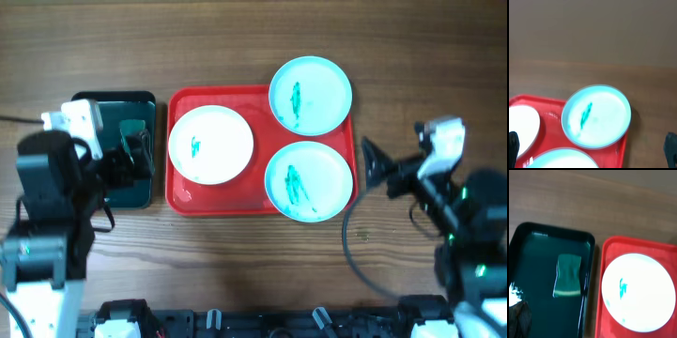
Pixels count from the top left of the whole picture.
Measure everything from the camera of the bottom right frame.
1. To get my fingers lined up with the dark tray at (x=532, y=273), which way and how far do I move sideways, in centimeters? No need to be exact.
Best guess: 17 centimeters to the left.
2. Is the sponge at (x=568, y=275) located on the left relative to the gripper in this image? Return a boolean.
True
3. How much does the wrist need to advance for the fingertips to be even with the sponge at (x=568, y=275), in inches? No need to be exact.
8 inches more.
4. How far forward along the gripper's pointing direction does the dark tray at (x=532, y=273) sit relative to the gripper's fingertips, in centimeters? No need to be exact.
Looks like 22 centimeters.
